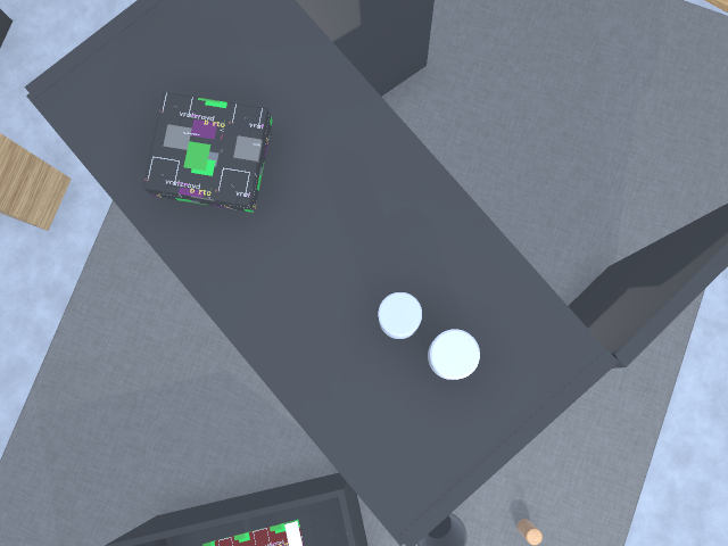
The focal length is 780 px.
The depth at the cylinder at 399,315 is 0.577 m.
The depth of the box at 208,152 is 0.615 m.
The distance from the camera to the spot at pixel 425,46 is 1.197 m.
The depth at the spot at pixel 527,523 is 1.138 m.
